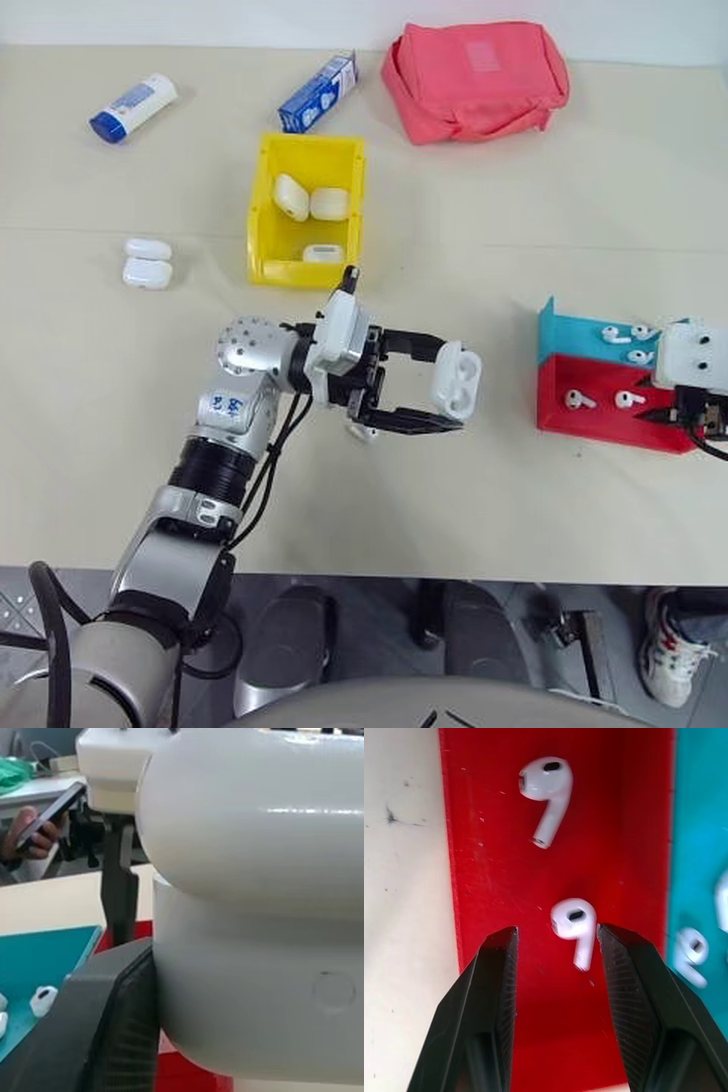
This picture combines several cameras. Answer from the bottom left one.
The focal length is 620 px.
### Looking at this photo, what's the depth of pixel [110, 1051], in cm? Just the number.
7.4

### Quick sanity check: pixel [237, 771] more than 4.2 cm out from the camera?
Yes.

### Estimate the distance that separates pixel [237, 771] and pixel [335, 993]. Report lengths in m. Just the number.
0.032

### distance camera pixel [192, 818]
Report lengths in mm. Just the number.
74

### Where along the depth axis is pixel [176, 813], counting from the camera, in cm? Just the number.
7.5

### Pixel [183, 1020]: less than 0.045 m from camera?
No.

